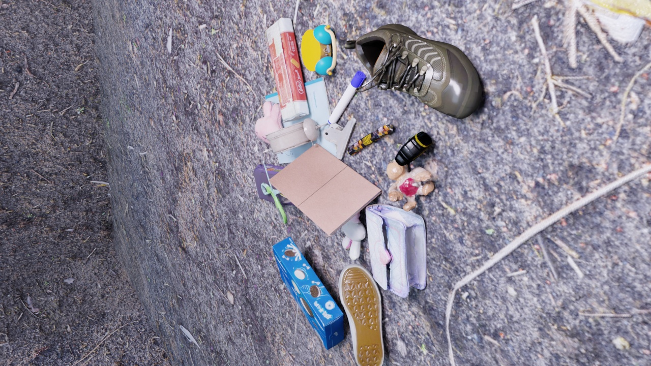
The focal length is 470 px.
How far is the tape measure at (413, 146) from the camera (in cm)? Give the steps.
Opposite edges: (395, 161), (430, 136)
Actual size across the line of sight ≈ 7.3 cm
Size in pixels = √((430 - 395)² + (161 - 136)²) = 43 px
Depth = focal length × actual size / size in pixels = 470 × 7.3 / 43 = 79.8 cm
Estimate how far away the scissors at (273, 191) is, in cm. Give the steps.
Opposite edges: (261, 164), (286, 217)
Actual size across the line of sight ≈ 13.8 cm
Size in pixels = √((286 - 261)² + (217 - 164)²) = 59 px
Depth = focal length × actual size / size in pixels = 470 × 13.8 / 59 = 109.9 cm
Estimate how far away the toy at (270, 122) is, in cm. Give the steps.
Opposite edges: (278, 103), (262, 140)
Actual size across the line of sight ≈ 10.0 cm
Size in pixels = √((278 - 262)² + (140 - 103)²) = 40 px
Depth = focal length × actual size / size in pixels = 470 × 10.0 / 40 = 117.5 cm
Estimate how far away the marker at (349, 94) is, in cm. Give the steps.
Opposite edges: (363, 72), (329, 123)
Actual size across the line of sight ≈ 12.5 cm
Size in pixels = √((363 - 329)² + (123 - 72)²) = 61 px
Depth = focal length × actual size / size in pixels = 470 × 12.5 / 61 = 96.3 cm
